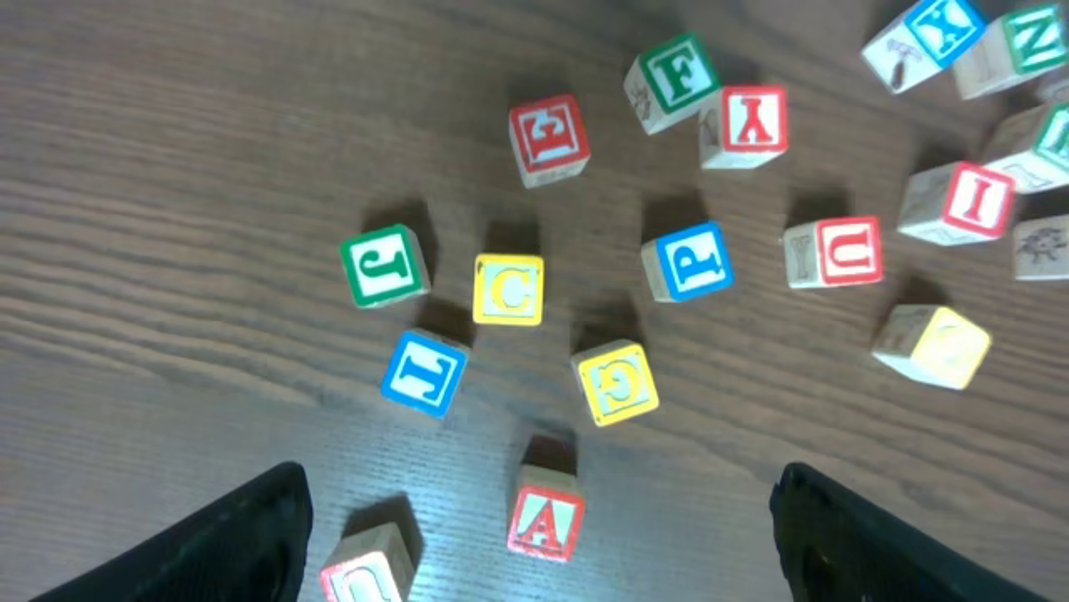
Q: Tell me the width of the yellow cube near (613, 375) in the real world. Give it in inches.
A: 1.2
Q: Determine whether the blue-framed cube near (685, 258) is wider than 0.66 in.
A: Yes.
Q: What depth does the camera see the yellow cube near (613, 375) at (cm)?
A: 23.9
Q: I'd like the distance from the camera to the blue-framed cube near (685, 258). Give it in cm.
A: 24.2
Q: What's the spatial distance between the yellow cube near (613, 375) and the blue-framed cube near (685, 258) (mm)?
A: 61
